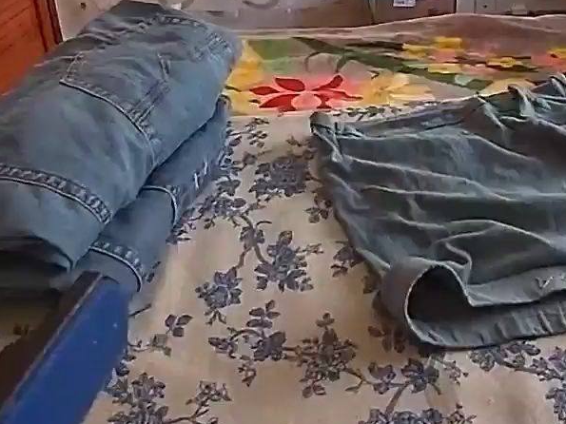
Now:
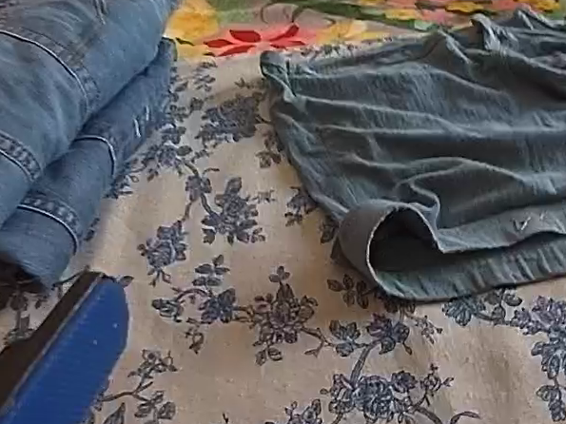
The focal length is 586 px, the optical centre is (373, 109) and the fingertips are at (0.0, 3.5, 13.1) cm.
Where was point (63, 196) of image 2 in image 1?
[130, 240]
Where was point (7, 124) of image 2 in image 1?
[81, 174]
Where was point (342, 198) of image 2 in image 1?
[384, 254]
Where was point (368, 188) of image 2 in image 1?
[408, 246]
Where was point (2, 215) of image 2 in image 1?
[76, 256]
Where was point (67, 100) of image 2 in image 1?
[135, 154]
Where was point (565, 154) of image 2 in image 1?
out of view
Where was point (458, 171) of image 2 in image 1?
[490, 233]
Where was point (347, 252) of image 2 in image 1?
[387, 303]
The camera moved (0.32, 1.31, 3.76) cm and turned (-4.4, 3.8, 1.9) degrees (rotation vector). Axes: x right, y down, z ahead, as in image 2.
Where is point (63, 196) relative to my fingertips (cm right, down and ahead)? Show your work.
Match in image 1: (130, 240)
Lens distortion: too large to triangulate
Depth ≈ 29.2 cm
Right of the camera ≈ -17.4 cm
Down from the camera ≈ 4.9 cm
Offset = (right, down, depth) - fingertips = (-17.4, 4.9, 29.2) - (0.0, 3.5, 13.1) = (-17.4, 1.4, 16.1) cm
If I closed now, would that point be between the fingertips? no
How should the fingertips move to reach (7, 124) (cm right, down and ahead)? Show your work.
Match in image 1: (81, 174)
Lens distortion: too large to triangulate
Depth ≈ 27.1 cm
Right of the camera ≈ -19.8 cm
Down from the camera ≈ 0.8 cm
Offset = (right, down, depth) - fingertips = (-19.8, 0.8, 27.1) - (0.0, 3.5, 13.1) = (-19.8, -2.7, 14.0) cm
If I closed now, would that point be between the fingertips? no
